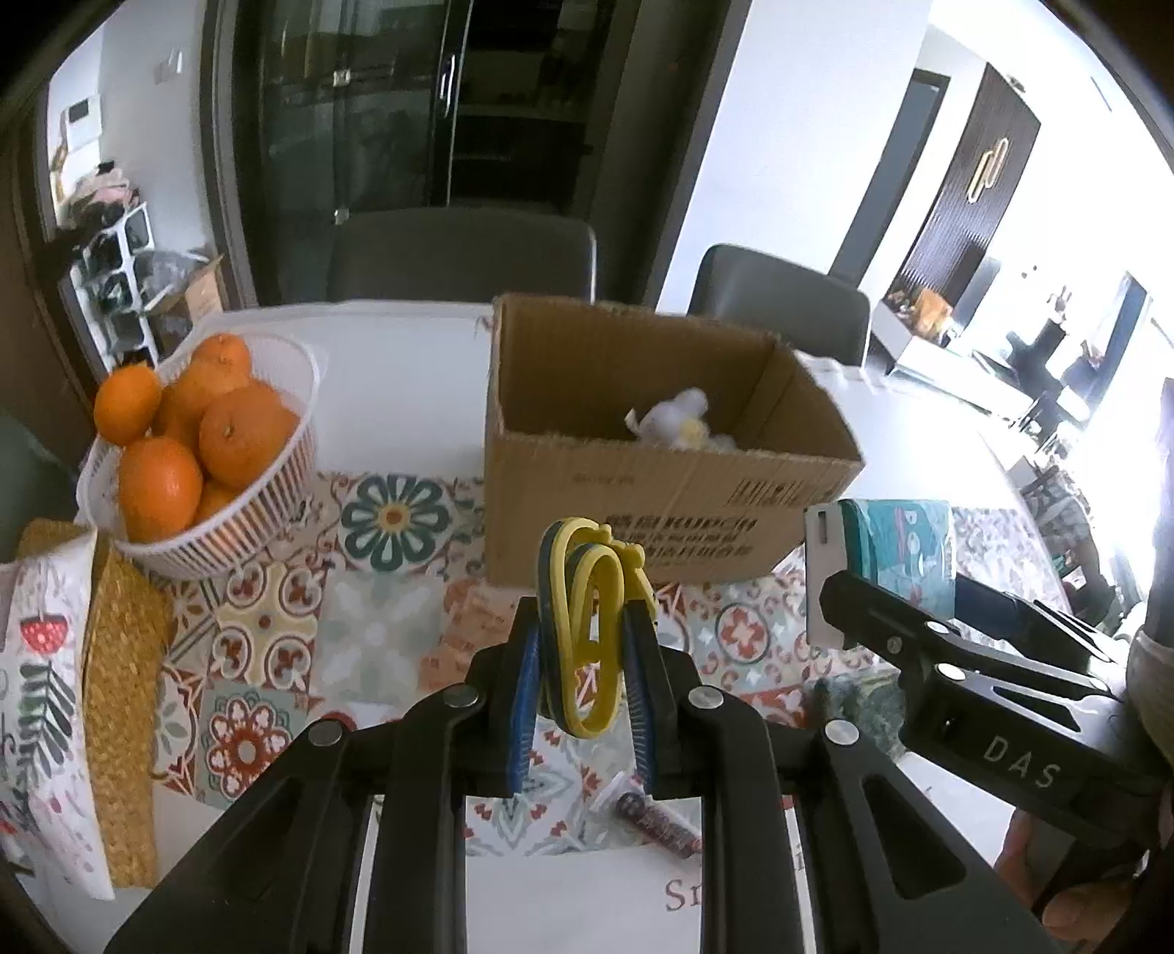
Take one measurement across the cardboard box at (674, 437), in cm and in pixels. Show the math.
Actual size ≈ 19.8 cm
Edge pixels: (670, 581), (678, 317)
Size in the image = √((678 − 670)² + (581 − 317)²) = 264 px
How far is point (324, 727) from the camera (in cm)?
6.1
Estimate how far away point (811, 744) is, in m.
0.063
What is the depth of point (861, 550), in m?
0.128
